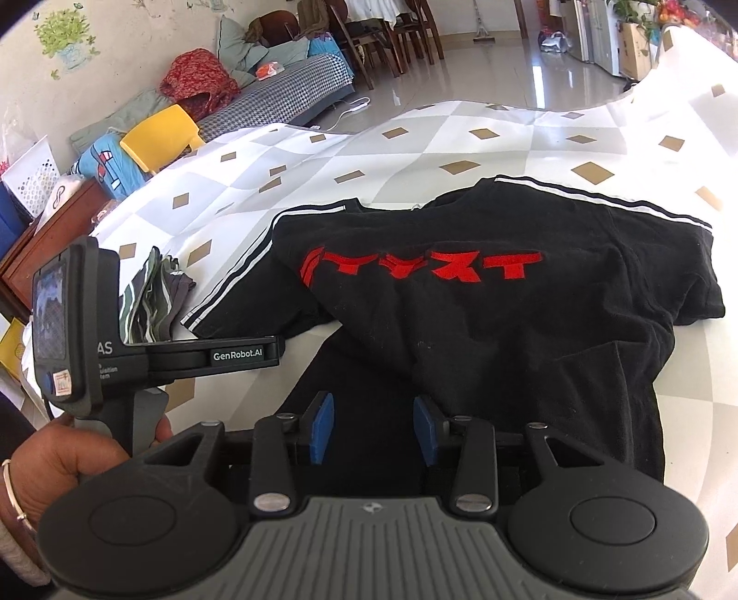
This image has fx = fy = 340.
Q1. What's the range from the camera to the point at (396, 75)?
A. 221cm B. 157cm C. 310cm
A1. A. 221cm

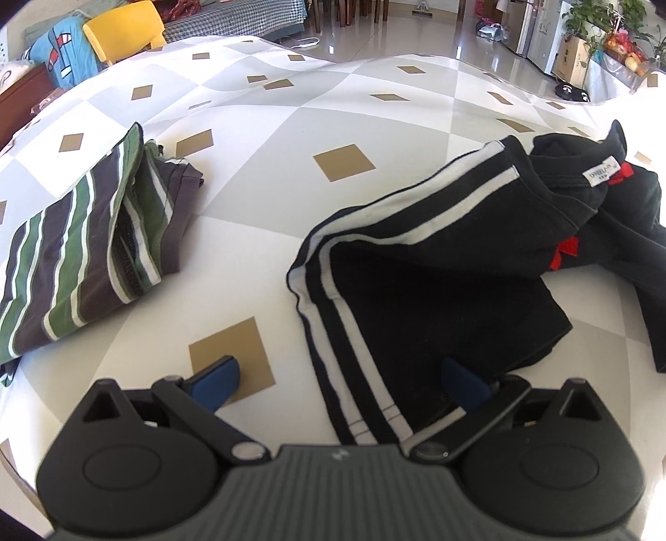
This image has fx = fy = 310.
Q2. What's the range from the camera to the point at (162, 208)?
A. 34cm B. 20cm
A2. B. 20cm

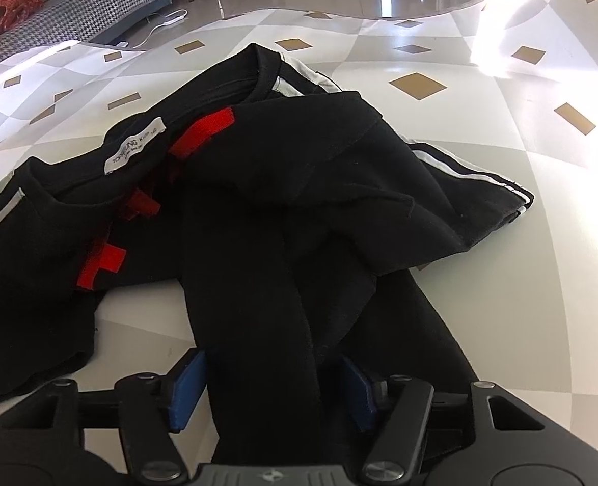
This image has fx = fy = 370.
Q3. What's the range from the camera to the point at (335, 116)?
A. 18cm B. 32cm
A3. A. 18cm

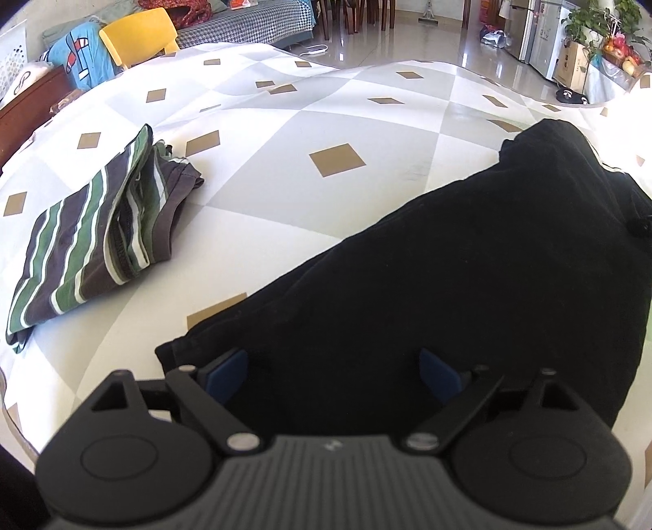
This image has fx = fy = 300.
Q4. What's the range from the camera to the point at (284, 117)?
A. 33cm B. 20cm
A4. A. 33cm

